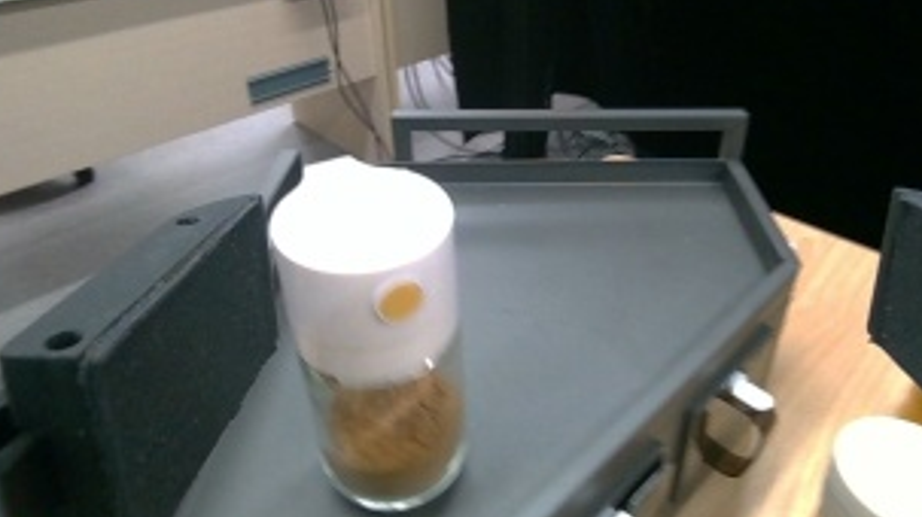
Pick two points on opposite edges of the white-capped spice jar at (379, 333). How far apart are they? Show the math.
Real size ≈ 5.3 cm
Edges: (292, 338), (459, 329)
Size in pixels = √((459 − 292)² + (338 − 329)²) = 167 px
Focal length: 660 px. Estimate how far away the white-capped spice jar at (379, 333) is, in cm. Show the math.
Depth = focal length × real size ÷ size in pixels = 660 × 5.3 ÷ 167 = 20.9 cm
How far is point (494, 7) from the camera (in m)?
1.542
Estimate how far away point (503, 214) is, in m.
0.425
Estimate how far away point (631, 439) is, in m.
0.258
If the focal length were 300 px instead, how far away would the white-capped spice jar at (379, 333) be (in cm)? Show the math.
Depth = focal length × real size ÷ size in pixels = 300 × 5.3 ÷ 167 = 9.5 cm
